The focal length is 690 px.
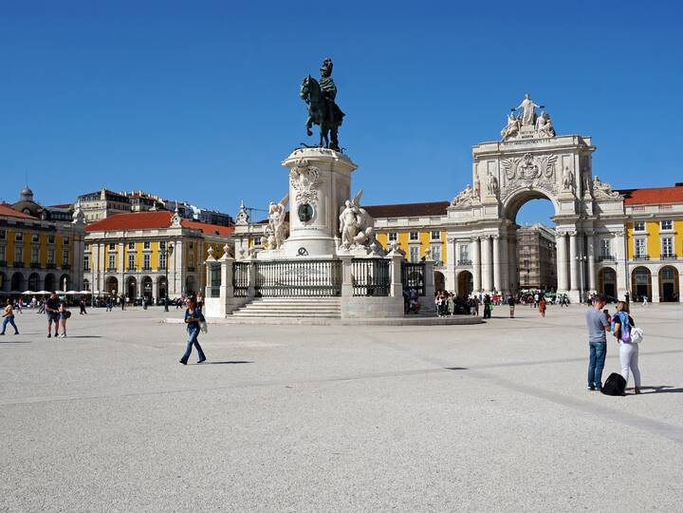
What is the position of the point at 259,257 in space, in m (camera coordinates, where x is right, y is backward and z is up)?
(-3.13, -26.27, -0.05)

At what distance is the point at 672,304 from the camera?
66.3 metres

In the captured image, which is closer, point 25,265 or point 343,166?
point 343,166

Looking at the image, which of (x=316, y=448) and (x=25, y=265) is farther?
(x=25, y=265)

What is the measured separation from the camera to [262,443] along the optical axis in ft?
20.9

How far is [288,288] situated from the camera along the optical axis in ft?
82.0

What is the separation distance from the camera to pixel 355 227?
2505 cm

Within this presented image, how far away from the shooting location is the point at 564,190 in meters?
78.7

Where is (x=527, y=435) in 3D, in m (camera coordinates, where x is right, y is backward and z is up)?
(1.80, -6.65, -1.73)

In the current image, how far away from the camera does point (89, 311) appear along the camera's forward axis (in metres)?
53.2

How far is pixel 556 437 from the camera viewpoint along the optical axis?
6574 mm

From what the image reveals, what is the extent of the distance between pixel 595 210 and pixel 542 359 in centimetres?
7125

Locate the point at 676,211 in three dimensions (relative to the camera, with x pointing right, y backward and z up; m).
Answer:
(37.35, -76.62, 5.02)

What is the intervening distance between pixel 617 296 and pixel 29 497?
262 ft

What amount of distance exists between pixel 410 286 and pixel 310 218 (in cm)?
473

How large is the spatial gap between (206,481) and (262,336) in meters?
12.9

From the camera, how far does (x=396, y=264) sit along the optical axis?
2375 centimetres

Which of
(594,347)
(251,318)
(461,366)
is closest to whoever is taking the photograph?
(594,347)

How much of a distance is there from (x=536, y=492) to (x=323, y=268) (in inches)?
769

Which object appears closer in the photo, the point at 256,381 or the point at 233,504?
the point at 233,504

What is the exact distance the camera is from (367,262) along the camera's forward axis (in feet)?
78.5

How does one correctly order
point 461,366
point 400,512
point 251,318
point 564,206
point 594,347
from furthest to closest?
point 564,206 → point 251,318 → point 461,366 → point 594,347 → point 400,512

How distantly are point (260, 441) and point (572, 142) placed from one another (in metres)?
79.2
